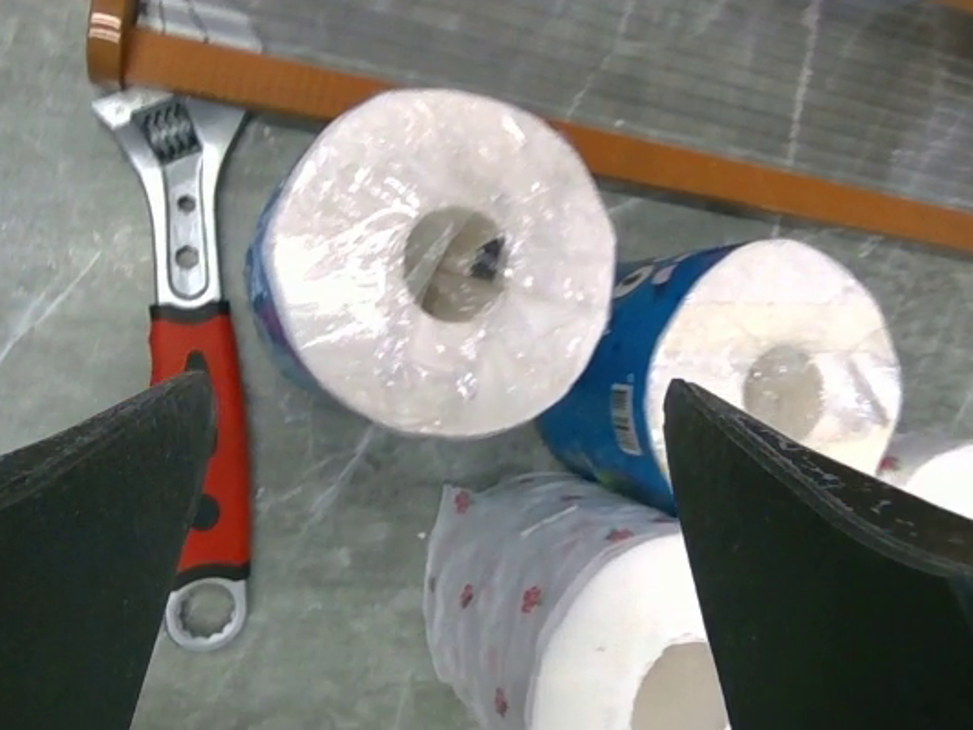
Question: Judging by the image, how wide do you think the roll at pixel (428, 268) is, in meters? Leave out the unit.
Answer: 0.108

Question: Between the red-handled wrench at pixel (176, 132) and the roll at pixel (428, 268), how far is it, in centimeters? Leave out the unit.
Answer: 13.0

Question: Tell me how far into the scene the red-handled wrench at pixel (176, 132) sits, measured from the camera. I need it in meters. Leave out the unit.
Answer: 0.301

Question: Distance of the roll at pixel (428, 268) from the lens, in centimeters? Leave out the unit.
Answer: 23.7

